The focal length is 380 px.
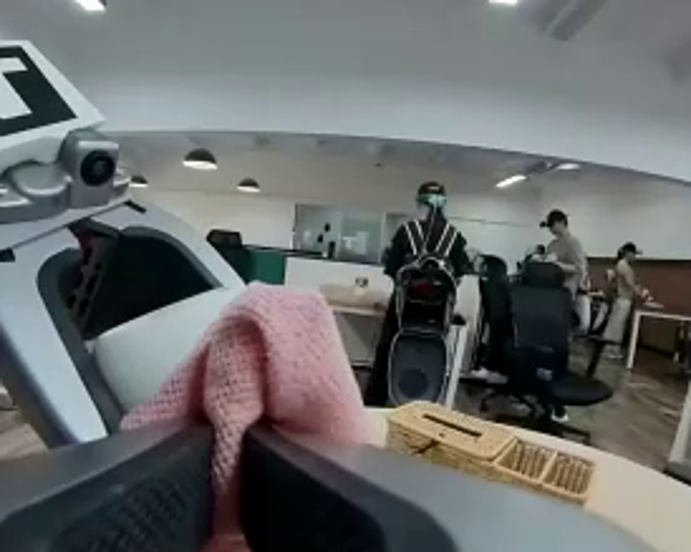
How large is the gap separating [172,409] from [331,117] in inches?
146.06

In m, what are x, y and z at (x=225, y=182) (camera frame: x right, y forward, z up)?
(-1.690, 5.182, 1.347)

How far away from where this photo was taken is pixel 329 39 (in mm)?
3396

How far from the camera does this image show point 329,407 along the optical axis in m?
0.111

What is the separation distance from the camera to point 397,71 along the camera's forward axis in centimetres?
346.0

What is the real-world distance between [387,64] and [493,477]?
3.736 meters

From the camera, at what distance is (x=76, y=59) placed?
3.247 m

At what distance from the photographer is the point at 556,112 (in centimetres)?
353.0

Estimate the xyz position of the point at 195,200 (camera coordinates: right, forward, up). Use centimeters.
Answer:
(-216.7, 519.7, 110.6)

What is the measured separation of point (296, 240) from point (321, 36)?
2730 millimetres

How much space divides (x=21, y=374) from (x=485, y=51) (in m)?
4.310

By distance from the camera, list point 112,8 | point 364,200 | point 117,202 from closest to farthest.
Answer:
point 117,202 → point 112,8 → point 364,200

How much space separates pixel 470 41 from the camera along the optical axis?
344.6 centimetres

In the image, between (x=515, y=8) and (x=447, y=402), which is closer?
(x=447, y=402)

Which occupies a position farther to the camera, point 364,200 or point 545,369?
point 364,200

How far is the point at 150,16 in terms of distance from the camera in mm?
3245

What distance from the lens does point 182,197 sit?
16.982 ft

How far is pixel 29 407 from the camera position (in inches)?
3.92

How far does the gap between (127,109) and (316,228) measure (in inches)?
114.79

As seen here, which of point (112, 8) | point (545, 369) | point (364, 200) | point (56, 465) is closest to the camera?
point (56, 465)

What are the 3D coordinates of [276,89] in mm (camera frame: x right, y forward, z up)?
(-615, 3434, 1829)

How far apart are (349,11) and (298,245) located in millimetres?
3047

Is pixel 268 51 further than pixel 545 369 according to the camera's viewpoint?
Yes
